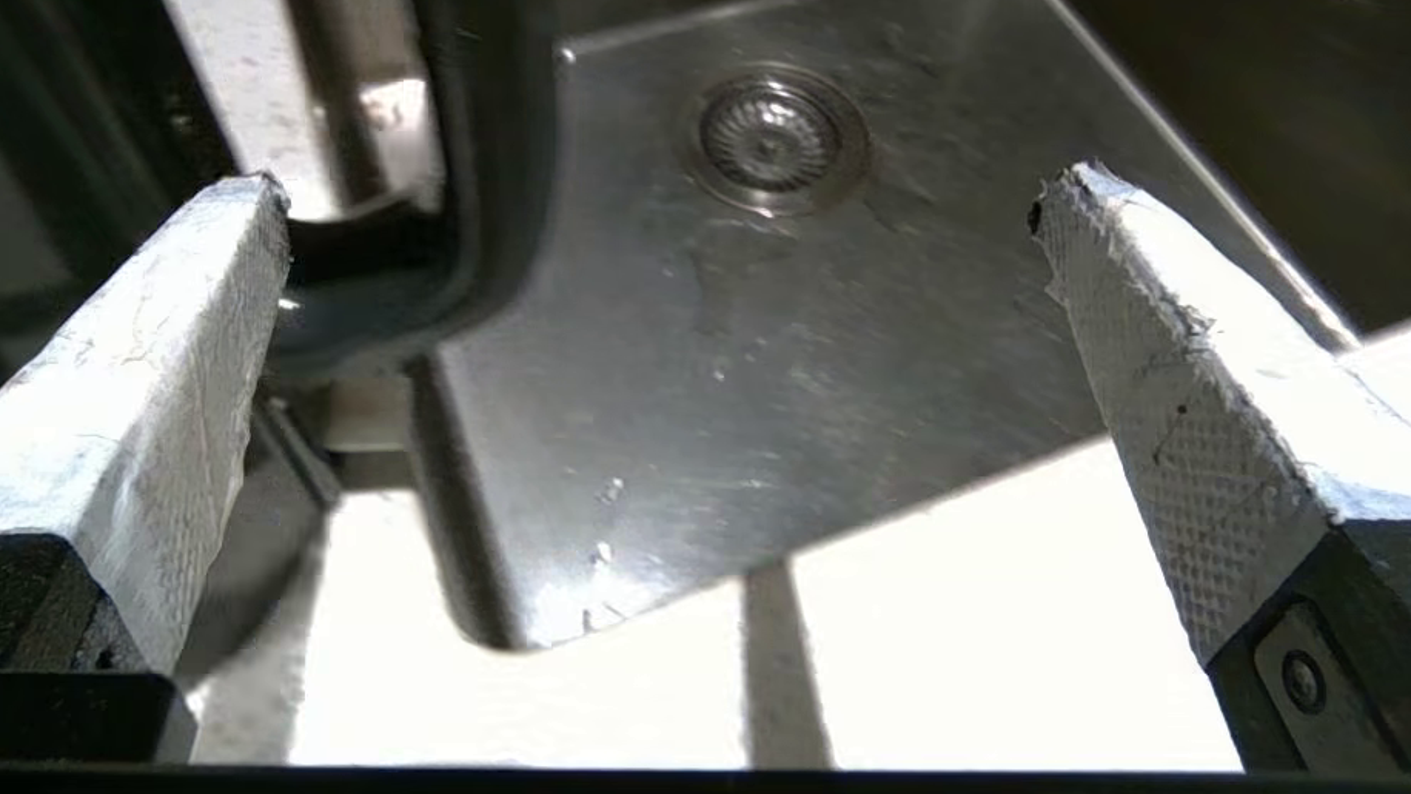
What's the range from the camera to the drain near (770,131) in centimeters? Round it.
Answer: 62 cm
Planning a pinch grasp on the drain near (770,131): how wide is it in centimeters? Round it.
Answer: 11 cm
